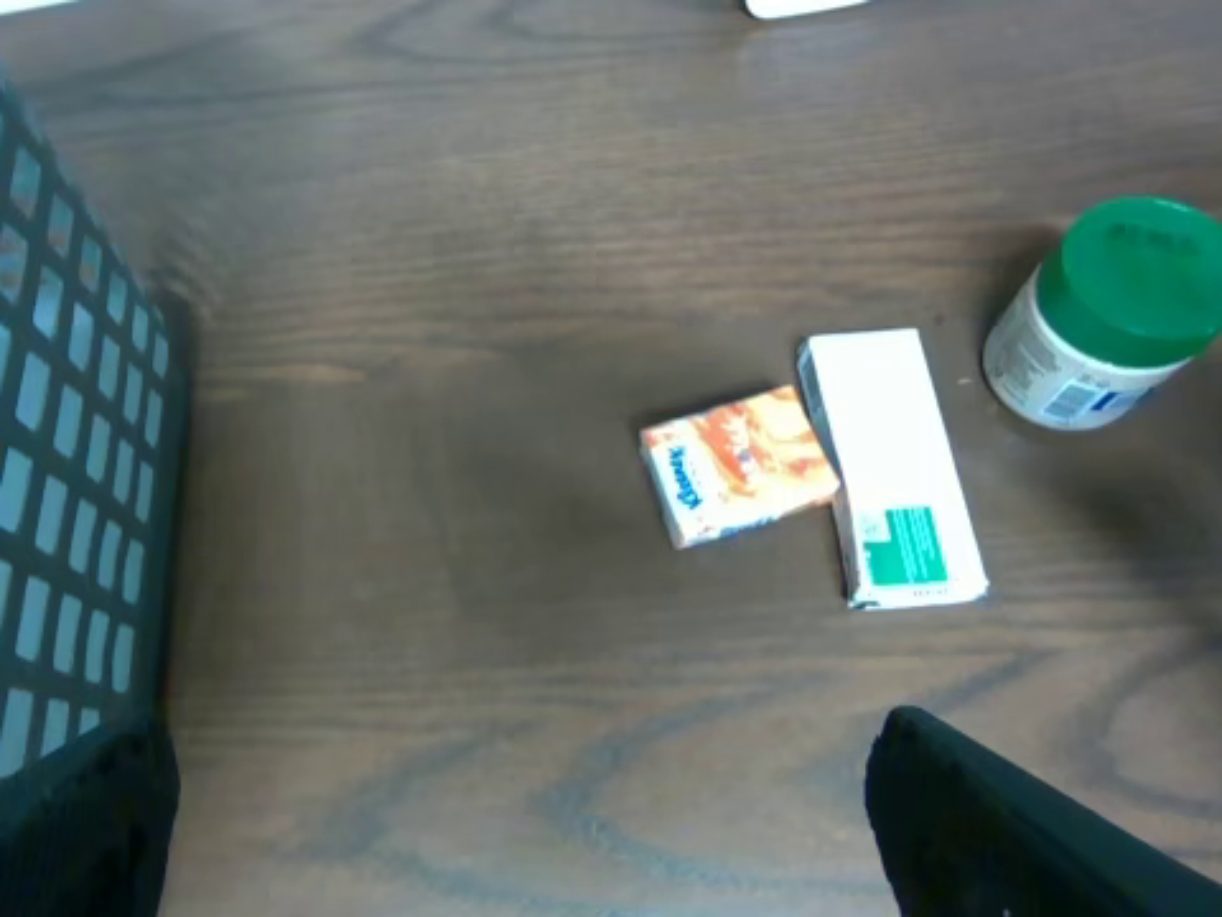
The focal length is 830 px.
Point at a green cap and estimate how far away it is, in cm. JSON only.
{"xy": [1144, 284], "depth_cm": 31.2}
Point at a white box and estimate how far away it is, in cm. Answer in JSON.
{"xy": [912, 564], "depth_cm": 34.1}
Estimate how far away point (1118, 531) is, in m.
0.357
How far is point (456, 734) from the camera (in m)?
0.357
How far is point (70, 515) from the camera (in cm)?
30.0
